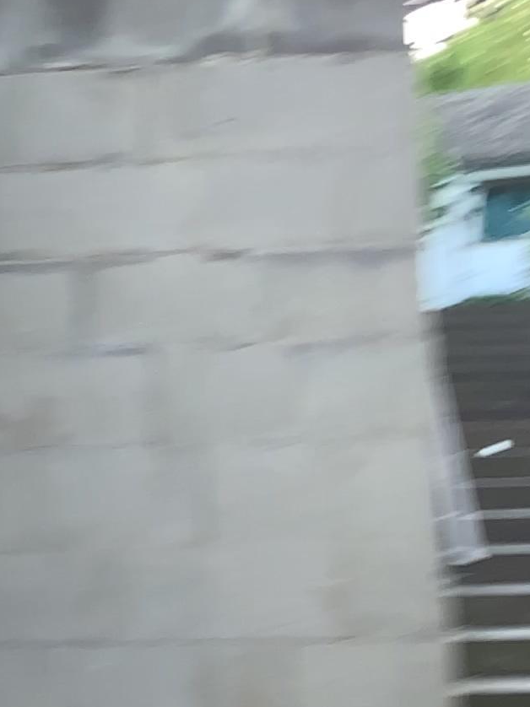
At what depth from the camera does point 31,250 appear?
13.4 ft

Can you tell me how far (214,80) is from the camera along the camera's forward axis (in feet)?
13.4

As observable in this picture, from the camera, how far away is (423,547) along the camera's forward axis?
153 inches

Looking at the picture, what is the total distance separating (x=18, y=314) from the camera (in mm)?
4066

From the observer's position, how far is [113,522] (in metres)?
3.96

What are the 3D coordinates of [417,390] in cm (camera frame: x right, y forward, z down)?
(44, 391, 11)

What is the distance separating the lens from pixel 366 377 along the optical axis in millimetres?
3947

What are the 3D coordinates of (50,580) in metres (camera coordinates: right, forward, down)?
(-0.64, 3.96, 0.68)

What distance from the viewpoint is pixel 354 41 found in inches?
161

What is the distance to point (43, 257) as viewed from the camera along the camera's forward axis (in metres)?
4.08

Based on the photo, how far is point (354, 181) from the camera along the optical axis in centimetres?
403

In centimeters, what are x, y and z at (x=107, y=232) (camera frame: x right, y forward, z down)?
(-47, 407, -36)
